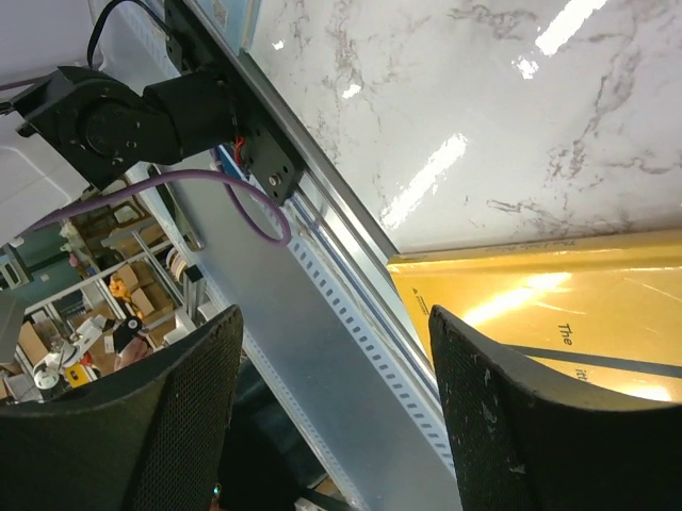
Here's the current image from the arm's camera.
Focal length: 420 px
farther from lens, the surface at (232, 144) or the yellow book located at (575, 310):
surface at (232, 144)
